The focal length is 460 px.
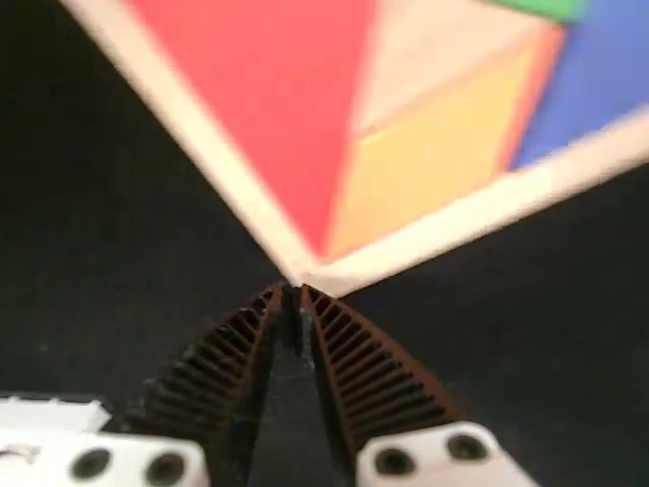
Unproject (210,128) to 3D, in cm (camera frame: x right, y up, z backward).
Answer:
(-2.7, 2.7, -11.5)

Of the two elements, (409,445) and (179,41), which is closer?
(409,445)

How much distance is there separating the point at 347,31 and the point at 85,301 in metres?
0.108

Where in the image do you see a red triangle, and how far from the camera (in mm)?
(275, 91), 109 mm

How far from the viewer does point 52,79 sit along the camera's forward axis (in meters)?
0.110

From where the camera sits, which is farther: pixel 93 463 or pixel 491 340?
pixel 491 340

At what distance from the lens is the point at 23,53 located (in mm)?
107

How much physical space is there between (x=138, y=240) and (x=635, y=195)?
13.7cm

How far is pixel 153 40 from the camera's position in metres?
0.105

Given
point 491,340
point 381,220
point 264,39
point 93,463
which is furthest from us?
point 491,340

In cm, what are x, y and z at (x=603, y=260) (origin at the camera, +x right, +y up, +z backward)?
(8.2, -0.7, -13.4)

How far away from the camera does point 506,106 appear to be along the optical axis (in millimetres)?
111

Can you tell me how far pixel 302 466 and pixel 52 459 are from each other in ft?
0.402

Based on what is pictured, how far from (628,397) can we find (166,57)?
0.593ft

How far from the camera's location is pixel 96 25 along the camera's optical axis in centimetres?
10.4

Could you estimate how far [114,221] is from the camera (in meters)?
0.128

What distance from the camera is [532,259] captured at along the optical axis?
134 millimetres

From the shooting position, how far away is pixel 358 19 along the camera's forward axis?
4.00 inches
